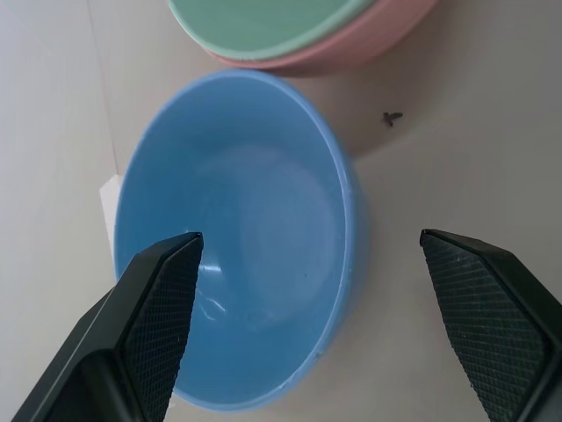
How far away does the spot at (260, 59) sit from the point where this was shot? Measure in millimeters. 119 millimeters
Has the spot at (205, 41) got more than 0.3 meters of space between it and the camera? no
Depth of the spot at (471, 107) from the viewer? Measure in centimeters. 13.6 centimeters
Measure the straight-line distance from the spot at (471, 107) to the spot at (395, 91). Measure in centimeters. 3.3 centimeters
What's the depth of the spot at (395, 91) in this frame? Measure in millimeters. 153 millimeters
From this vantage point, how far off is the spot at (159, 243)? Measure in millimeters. 89 millimeters
